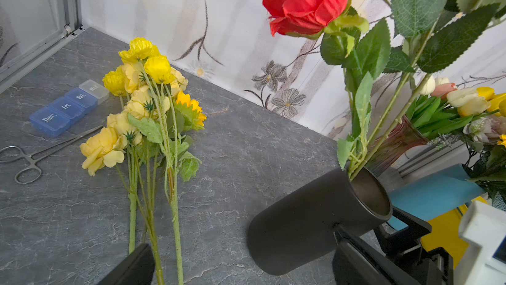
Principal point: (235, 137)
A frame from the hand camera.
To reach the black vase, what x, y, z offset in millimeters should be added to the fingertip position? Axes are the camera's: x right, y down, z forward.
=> (65, 74, 178)
